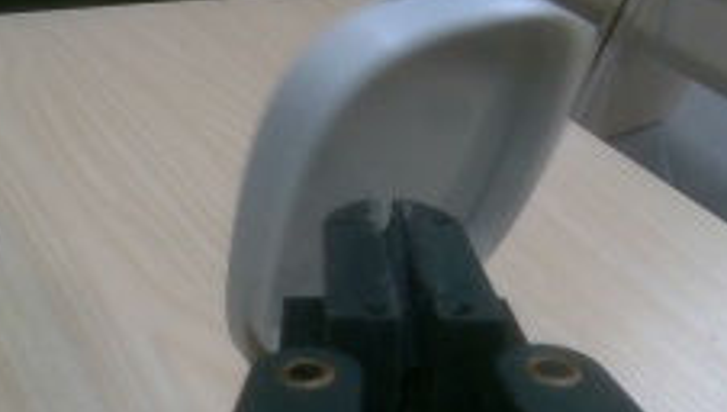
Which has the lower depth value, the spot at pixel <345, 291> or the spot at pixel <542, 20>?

The spot at pixel <345, 291>

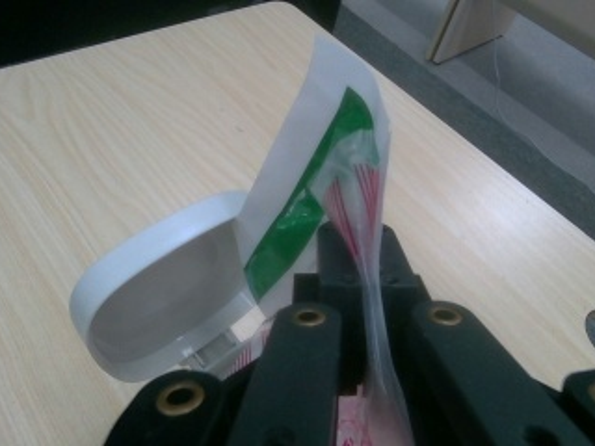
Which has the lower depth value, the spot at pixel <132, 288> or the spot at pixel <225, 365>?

The spot at pixel <132, 288>

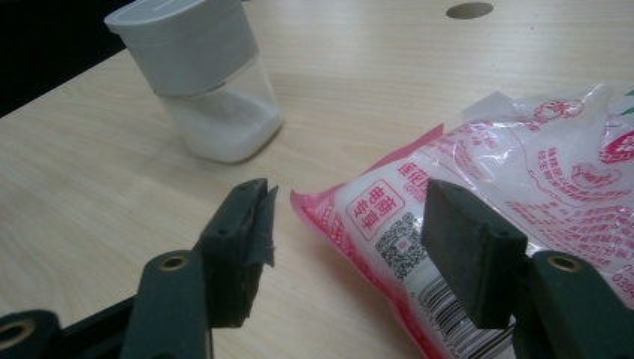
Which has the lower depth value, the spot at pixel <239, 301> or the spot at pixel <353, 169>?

The spot at pixel <239, 301>

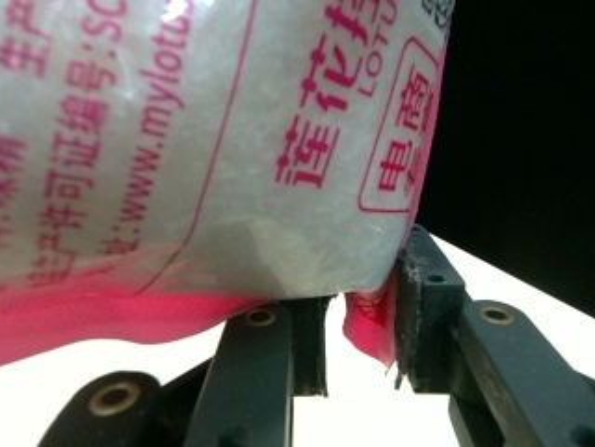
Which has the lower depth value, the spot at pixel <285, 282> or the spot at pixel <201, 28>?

The spot at pixel <201, 28>

